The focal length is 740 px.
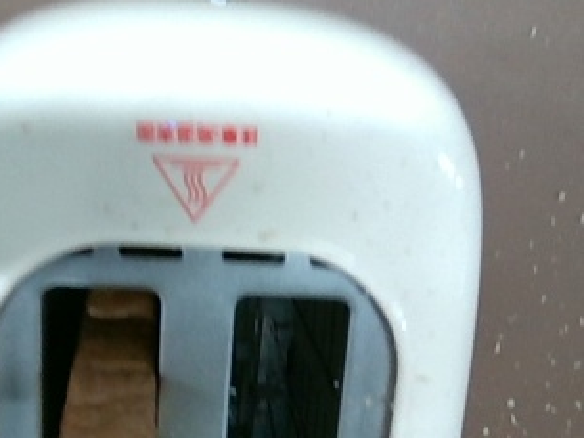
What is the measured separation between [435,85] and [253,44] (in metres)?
0.041

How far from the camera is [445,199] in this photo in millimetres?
160

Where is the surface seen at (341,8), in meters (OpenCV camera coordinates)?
(0.020, -0.086, 0.308)

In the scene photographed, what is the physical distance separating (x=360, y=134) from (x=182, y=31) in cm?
4.2

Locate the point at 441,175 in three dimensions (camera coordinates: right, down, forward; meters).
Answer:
(0.031, -0.009, 0.159)

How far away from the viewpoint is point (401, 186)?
0.156 meters

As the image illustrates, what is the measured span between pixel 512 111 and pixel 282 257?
0.197 meters

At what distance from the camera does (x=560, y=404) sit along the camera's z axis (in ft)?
1.167

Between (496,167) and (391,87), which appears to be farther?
(496,167)

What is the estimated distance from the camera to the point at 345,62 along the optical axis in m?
0.155

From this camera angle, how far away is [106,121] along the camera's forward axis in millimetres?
145

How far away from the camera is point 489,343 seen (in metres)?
0.345

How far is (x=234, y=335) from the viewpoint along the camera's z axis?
16.7cm

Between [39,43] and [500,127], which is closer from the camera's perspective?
[39,43]

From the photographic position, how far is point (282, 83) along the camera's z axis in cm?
15.1

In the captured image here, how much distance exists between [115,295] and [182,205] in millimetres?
46

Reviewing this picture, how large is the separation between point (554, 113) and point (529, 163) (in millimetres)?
23

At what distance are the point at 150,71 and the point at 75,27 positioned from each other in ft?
0.060

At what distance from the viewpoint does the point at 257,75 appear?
0.492 ft

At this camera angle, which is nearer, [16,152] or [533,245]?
[16,152]

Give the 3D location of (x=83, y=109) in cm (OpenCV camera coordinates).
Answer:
(-4.1, -2.2, 14.4)
